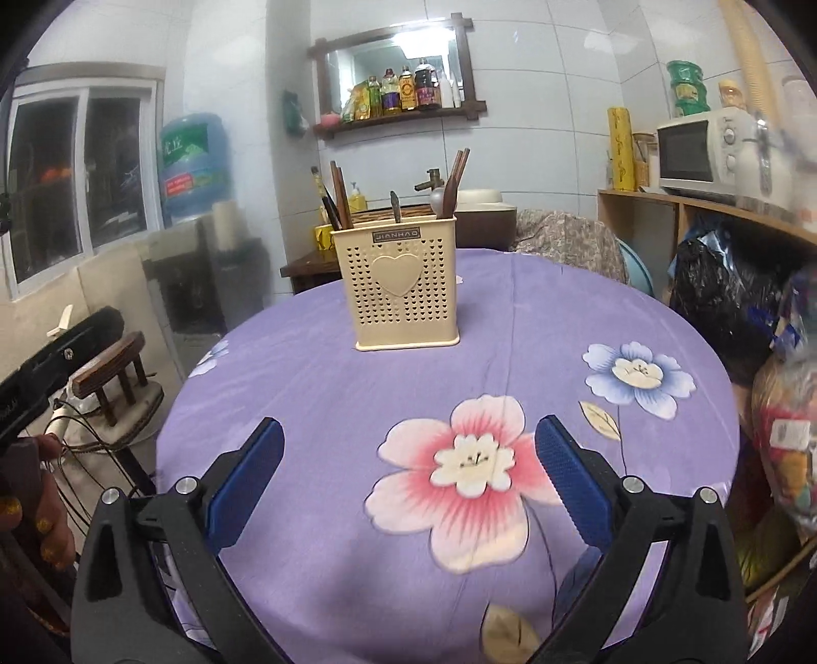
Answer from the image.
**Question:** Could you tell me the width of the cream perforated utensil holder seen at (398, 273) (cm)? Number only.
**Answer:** 13

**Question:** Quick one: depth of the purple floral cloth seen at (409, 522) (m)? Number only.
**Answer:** 0.18

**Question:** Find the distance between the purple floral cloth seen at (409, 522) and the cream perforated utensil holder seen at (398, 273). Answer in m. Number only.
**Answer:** 0.26

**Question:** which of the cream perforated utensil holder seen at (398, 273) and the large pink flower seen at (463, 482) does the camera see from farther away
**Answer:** cream perforated utensil holder

